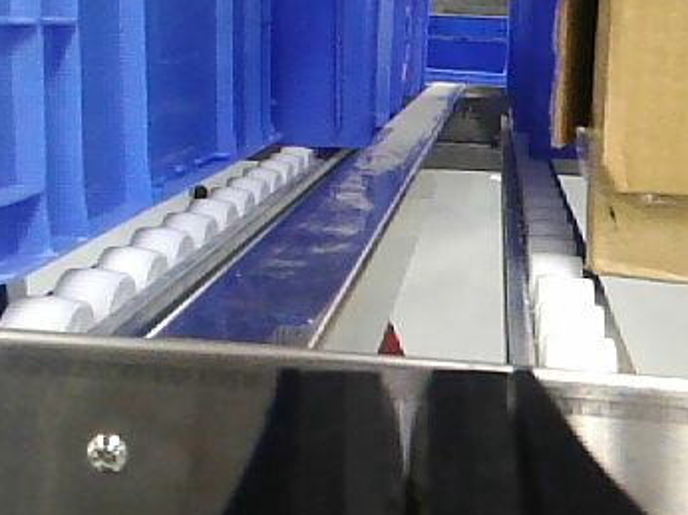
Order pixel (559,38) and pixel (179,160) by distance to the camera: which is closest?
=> Pixel (559,38).
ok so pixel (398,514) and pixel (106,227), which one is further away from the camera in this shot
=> Pixel (106,227).
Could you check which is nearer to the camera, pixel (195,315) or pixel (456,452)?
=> Pixel (456,452).
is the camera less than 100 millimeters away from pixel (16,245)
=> No.
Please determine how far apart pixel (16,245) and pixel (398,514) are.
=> 262 millimeters.
